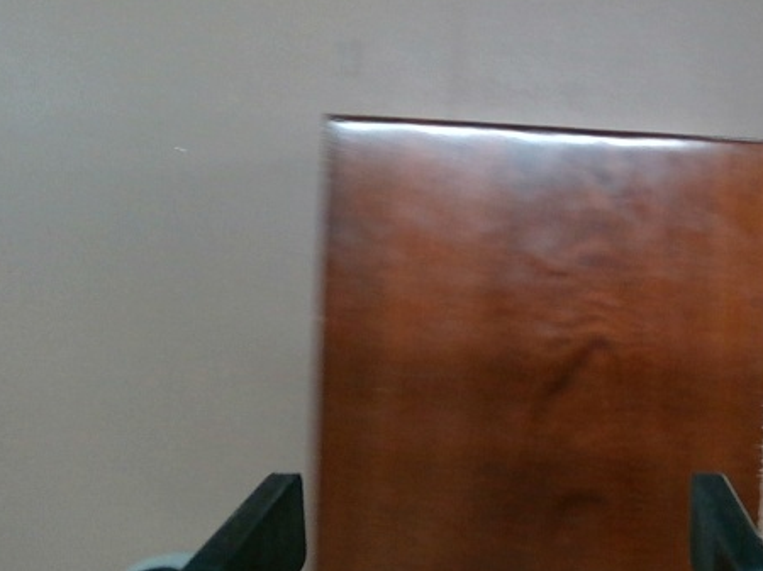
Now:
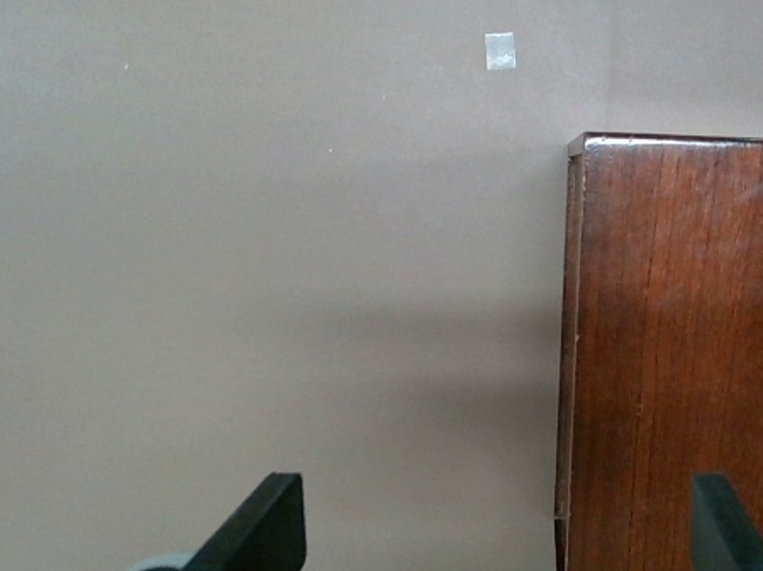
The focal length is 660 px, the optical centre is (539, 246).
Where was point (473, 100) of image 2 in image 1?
[320, 103]
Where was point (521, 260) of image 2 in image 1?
hidden
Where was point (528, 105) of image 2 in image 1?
[372, 109]
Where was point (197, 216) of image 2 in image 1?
[51, 209]
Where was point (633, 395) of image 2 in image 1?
[374, 379]
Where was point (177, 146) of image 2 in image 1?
[33, 141]
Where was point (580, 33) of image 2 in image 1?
[424, 40]
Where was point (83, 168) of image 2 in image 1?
out of view
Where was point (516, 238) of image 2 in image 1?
hidden
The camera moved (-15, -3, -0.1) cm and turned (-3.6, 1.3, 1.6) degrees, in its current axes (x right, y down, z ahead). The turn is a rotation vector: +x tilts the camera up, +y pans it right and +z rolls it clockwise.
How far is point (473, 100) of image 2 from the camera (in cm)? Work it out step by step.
Same point in image 1: (320, 103)
Lens distortion: small
With the camera's turn undone = (320, 103) rotated by (3.6, -1.3, -1.6) degrees = (295, 64)
Parallax in x = 295 - 473 = -178 px
Pixels from centre = 295 - 539 = -244 px
Depth = (focal length · move right - pixels from centre · move ahead) / parallax = (660 · (-15) - (-244) · (-0.1)) / (-178) = (-9900 - 24.4) / (-178) = -9924.4 / (-178) = 55.8 cm
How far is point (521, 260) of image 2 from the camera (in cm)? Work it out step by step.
Same point in image 1: hidden, so can't triangulate
Depth ≈ 57.1 cm
